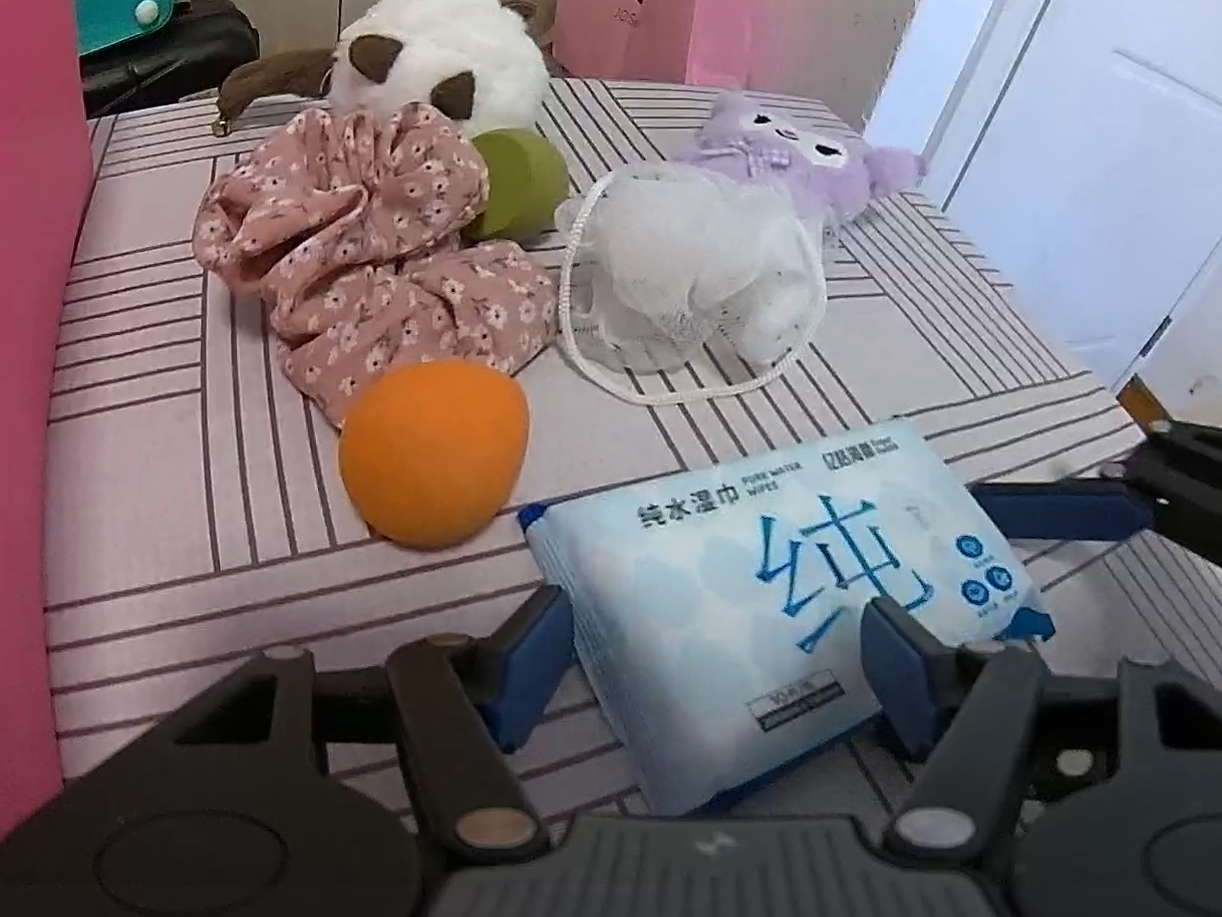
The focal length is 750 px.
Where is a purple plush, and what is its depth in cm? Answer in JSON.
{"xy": [785, 149], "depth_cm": 28.3}
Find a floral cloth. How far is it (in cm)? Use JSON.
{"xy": [373, 260], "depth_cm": 18.2}
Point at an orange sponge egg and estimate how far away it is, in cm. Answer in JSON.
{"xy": [433, 450], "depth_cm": 15.0}
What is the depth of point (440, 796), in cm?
6.4
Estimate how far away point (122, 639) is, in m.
0.126
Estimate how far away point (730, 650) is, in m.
0.156
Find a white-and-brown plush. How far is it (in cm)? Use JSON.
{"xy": [443, 59], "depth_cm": 22.3}
